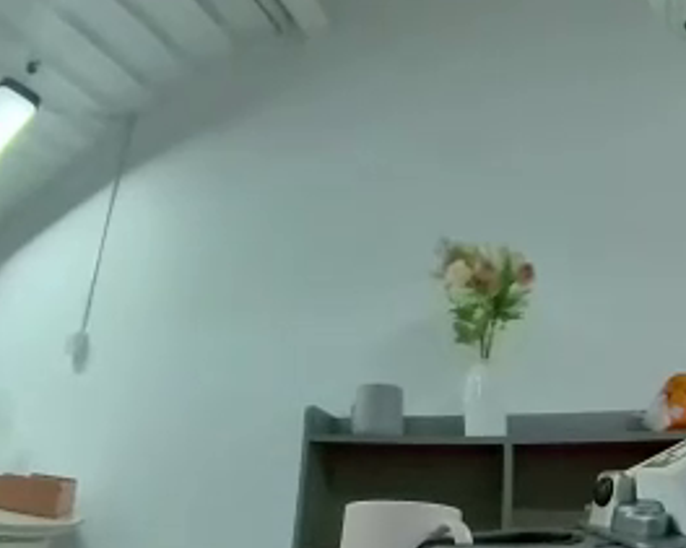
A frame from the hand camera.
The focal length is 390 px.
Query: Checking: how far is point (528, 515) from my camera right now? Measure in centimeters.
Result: 54.5 centimeters
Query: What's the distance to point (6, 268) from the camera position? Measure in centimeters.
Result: 193.0 centimeters
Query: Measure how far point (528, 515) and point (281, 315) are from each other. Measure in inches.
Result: 25.4 inches
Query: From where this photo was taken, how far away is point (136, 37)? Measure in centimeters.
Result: 154.2 centimeters
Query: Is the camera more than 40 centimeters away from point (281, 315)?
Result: Yes
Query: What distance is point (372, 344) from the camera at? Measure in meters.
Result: 0.824 meters
